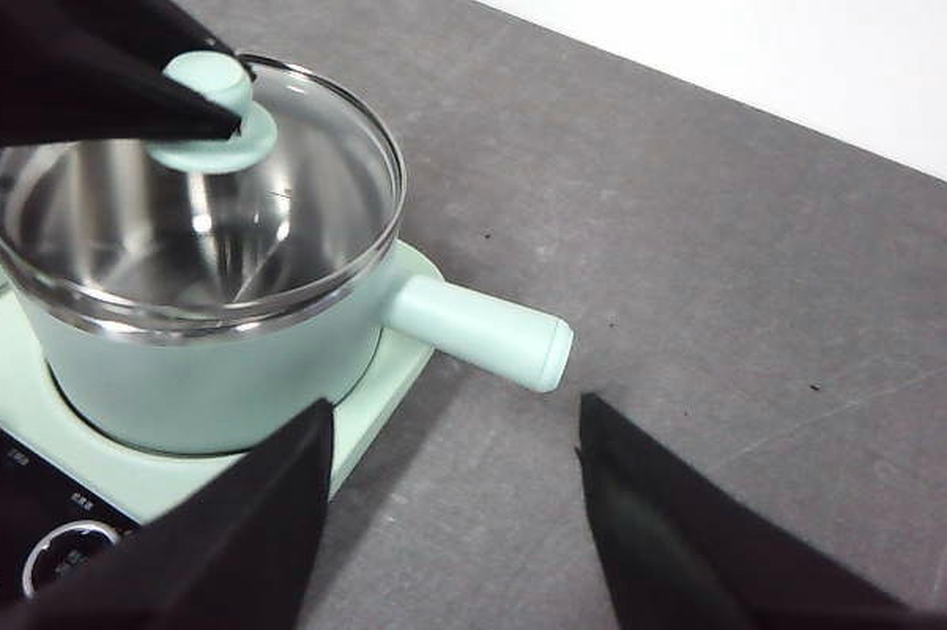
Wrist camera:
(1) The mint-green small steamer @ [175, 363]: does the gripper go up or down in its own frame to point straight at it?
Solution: down
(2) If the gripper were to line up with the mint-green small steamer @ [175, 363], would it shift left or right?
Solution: left
